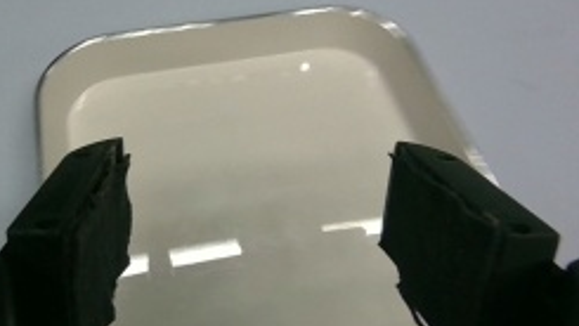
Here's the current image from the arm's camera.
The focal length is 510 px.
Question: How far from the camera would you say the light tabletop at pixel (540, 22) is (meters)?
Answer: 0.269

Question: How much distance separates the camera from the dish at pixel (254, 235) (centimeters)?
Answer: 18.1

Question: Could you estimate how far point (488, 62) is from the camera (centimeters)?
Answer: 24.8

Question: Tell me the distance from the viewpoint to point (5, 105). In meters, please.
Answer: 0.193

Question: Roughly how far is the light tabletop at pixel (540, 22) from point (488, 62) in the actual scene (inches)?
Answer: 1.7

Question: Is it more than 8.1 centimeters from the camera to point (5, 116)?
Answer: Yes.

